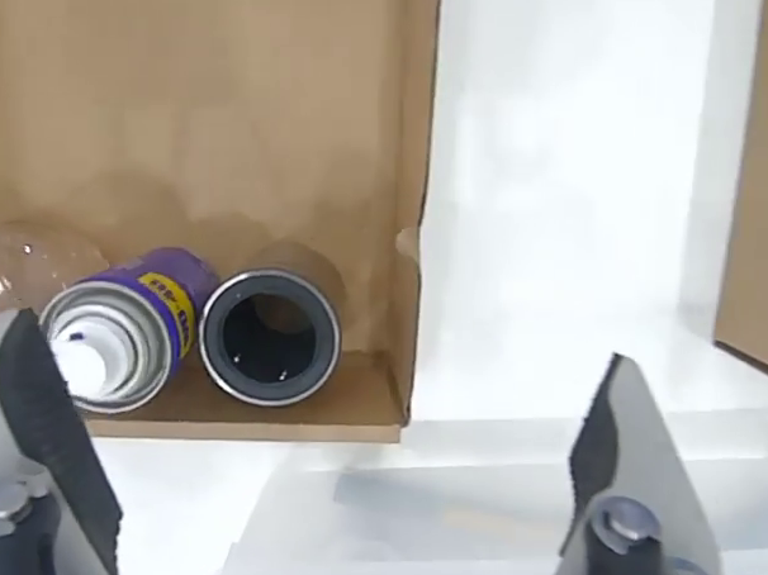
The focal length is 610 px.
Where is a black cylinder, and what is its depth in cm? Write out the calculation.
Location: (270, 328)
Opposite edges: (202, 324), (340, 324)
Size in the image = 340 - 202 = 138 px
Real size ≈ 4.9 cm
Distance from the camera = focal length * real size / size in the image = 610 * 4.9 / 138 = 21.7 cm
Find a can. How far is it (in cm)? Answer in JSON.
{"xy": [118, 333], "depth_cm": 18.2}
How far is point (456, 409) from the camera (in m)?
0.302
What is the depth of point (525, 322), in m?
0.288
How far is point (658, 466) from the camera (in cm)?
9.8
